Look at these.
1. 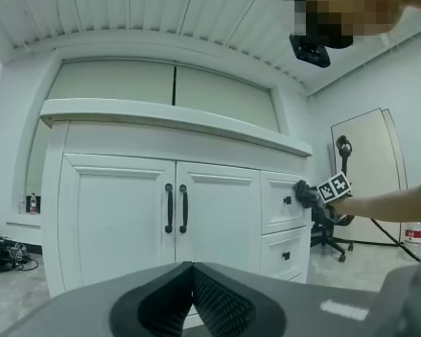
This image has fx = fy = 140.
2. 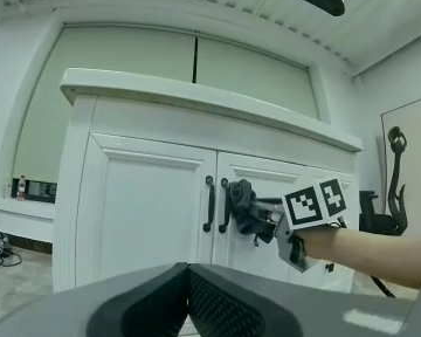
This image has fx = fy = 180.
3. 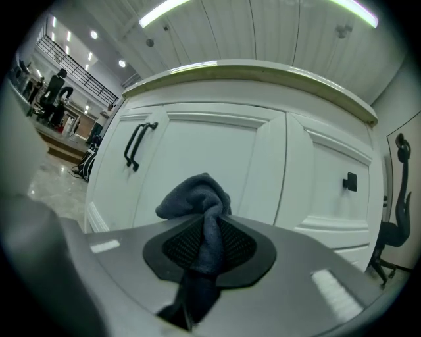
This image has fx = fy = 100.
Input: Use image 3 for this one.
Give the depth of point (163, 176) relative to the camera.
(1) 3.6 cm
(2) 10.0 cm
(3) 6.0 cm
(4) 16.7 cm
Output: (4) 16.7 cm
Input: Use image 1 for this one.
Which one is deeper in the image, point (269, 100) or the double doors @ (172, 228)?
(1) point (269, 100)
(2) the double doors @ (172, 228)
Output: (1) point (269, 100)
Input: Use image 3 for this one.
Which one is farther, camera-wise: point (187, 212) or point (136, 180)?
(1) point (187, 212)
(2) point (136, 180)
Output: (2) point (136, 180)
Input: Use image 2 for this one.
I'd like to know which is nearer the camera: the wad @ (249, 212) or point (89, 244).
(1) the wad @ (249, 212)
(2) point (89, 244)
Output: (2) point (89, 244)
